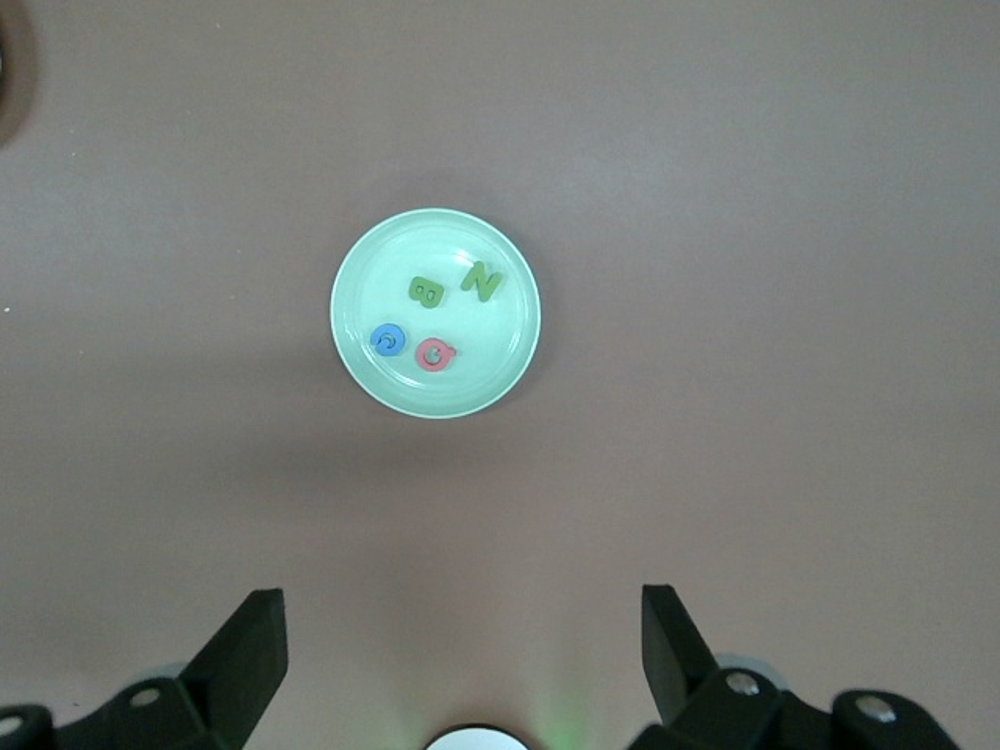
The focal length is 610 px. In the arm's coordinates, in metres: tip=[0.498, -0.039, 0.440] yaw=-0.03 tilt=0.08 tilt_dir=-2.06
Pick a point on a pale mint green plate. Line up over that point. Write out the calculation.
Pale mint green plate: at (435, 308)
Spot straight below the gripper: (504, 354)
Error right in the image ≈ -0.066 m
Error up in the image ≈ 0.046 m
Image right, in the arm's axes = (cos(yaw), sin(yaw)) = (cos(-0.03), sin(-0.03)) = (1.000, -0.030)
Image up, in the arm's axes = (-sin(yaw), cos(yaw)) = (0.030, 1.000)
Move = error right × image right + error up × image up = -0.066 × (1.000, -0.030) + 0.046 × (0.030, 1.000) = (-0.065, 0.048) m
New position = tip + move = (0.498, -0.039) + (-0.065, 0.048) = (0.433, 0.009) m
Length of the move = √((-0.065)² + 0.048²) = 0.081 m
Already lined up (within 0.02 m)? 0.081 ≥ 0.02, so no
